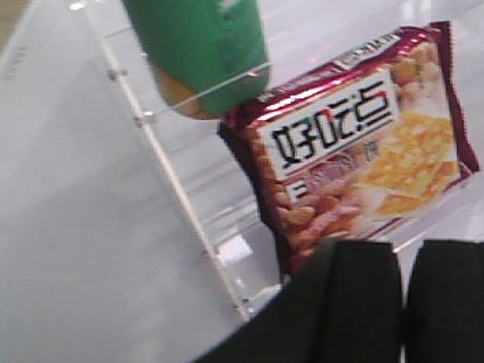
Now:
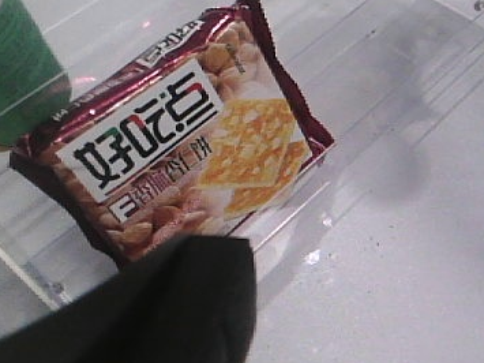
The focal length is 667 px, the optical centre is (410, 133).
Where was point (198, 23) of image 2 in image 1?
[394, 38]
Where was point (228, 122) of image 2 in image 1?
[399, 131]
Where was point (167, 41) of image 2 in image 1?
[364, 49]
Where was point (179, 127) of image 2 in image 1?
[358, 127]
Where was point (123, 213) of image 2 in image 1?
[295, 195]
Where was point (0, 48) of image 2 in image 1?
[233, 30]
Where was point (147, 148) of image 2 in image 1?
[329, 141]
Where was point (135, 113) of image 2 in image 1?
[328, 108]
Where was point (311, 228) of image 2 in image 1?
hidden
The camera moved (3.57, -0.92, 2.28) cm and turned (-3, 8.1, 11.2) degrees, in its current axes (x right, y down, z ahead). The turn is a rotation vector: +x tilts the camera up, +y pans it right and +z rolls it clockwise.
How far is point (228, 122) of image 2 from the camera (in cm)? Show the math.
Match in image 1: (399, 131)
Lens distortion: small
Corrected for the turn = (399, 131) rotated by (3, -8.1, -11.2) degrees = (301, 107)
Shift in x = 301 - 228 = 73 px
Pixels from centre = 301 - 410 = -109 px
Depth = (focal length * move right - pixels from centre * move ahead) / shift = (667 * 3.57 - (-109) * 2.28) / 73 = (2381.19 - (-248.52)) / 73 = 2629.71 / 73 = 36.0 cm
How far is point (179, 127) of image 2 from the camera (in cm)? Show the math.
Match in image 1: (358, 127)
Lens distortion: small
Corrected for the turn = (358, 127) rotated by (3, -8.1, -11.2) degrees = (258, 111)
Shift in x = 258 - 179 = 79 px
Pixels from centre = 258 - 410 = -152 px
Depth = (focal length * move right - pixels from centre * move ahead) / shift = (667 * 3.57 - (-152) * 2.28) / 79 = (2381.19 - (-346.56)) / 79 = 2727.75 / 79 = 34.5 cm
